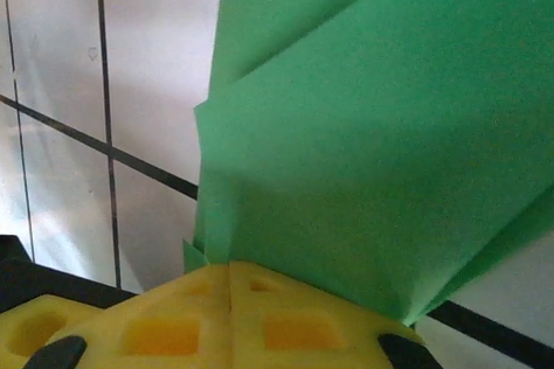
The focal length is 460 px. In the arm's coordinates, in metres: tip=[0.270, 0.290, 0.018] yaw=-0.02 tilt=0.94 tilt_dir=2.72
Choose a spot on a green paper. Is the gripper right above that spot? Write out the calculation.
Green paper: at (389, 148)
Spot straight below the gripper: (256, 277)
Gap right in the picture ≈ 0.034 m
Gap up in the picture ≈ 0.034 m
Picture right, in the arm's axes = (cos(yaw), sin(yaw)) = (cos(-0.02), sin(-0.02)) = (1.000, -0.020)
Picture up, in the arm's axes = (-sin(yaw), cos(yaw)) = (0.020, 1.000)
Move = gap right × picture right + gap up × picture up = 0.034 × (1.000, -0.020) + 0.034 × (0.020, 1.000) = (0.035, 0.033) m
New position = tip + move = (0.270, 0.290) + (0.035, 0.033) = (0.305, 0.323) m
Length of the move = √(0.035² + 0.033²) = 0.048 m
Lined up (within 0.02 m)? 0.048 ≥ 0.02, so no
